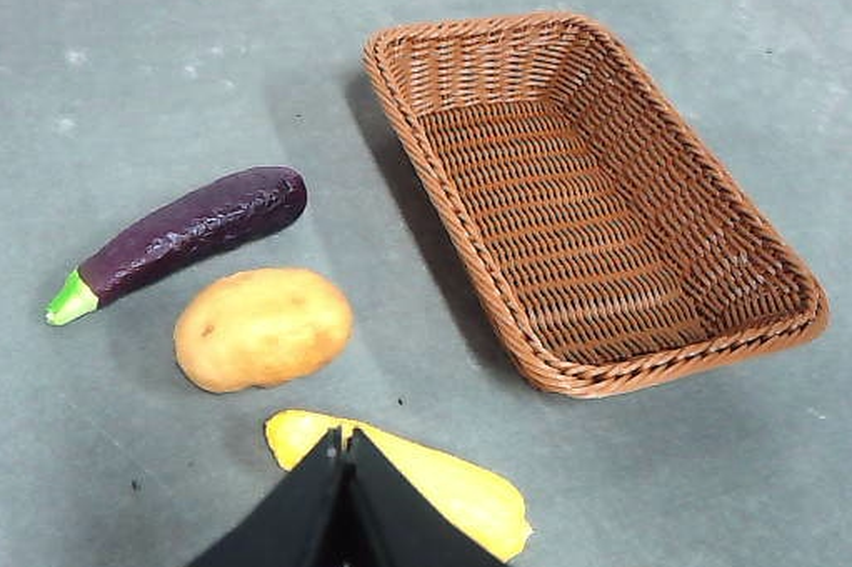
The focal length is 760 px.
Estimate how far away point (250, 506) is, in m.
0.38
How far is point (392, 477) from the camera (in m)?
0.11
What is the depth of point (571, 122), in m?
0.58
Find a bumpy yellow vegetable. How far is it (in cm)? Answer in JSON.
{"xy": [441, 486], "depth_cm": 35.2}
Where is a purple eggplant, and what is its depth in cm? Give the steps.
Location: (185, 237)
Opposite edges: (60, 287), (303, 181)
Size in pixels = √((303 - 60)² + (287 - 181)²) = 265 px
Actual size ≈ 15.8 cm
Distance = focal length · actual size / size in pixels = 760 · 15.8 / 265 = 45.3 cm
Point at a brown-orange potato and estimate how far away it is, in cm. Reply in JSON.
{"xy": [262, 329], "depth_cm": 37.9}
